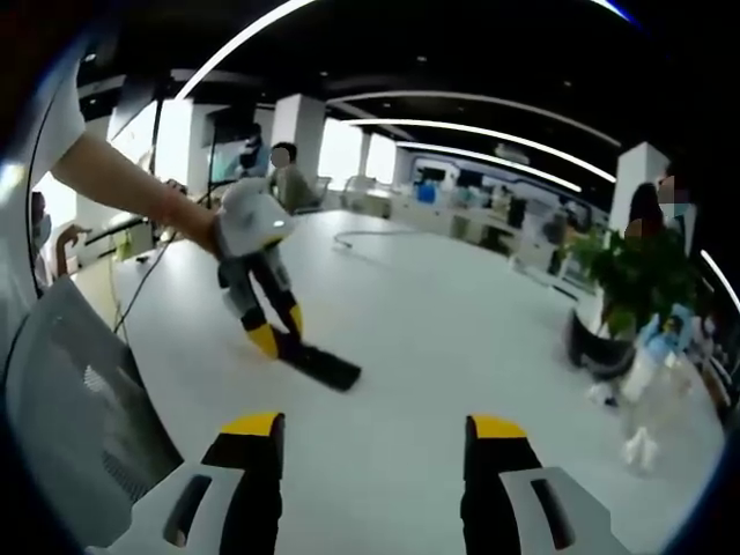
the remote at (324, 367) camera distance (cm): 28.1
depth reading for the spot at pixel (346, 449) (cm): 19.4
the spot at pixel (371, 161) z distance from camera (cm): 488.8
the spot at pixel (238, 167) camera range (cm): 181.6
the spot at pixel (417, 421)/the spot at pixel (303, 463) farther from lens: spot at pixel (417, 421)
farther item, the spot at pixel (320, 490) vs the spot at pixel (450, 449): spot at pixel (450, 449)
